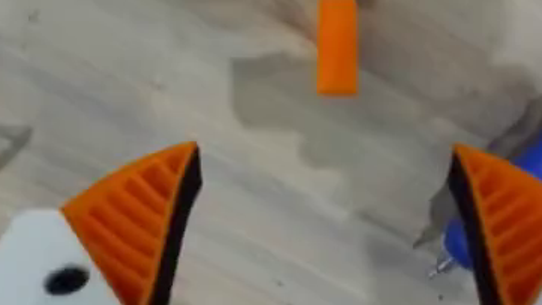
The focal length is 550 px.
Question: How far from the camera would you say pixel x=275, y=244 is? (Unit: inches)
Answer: 15.7 inches

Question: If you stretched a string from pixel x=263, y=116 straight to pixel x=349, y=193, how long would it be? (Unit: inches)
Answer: 3.1 inches

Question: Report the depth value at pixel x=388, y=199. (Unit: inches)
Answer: 14.8 inches

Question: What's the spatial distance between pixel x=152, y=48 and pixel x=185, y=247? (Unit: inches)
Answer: 5.7 inches

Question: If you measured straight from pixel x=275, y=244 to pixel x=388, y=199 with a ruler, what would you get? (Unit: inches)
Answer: 3.4 inches

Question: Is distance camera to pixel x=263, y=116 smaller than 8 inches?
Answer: no

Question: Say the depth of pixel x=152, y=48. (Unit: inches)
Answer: 13.8 inches

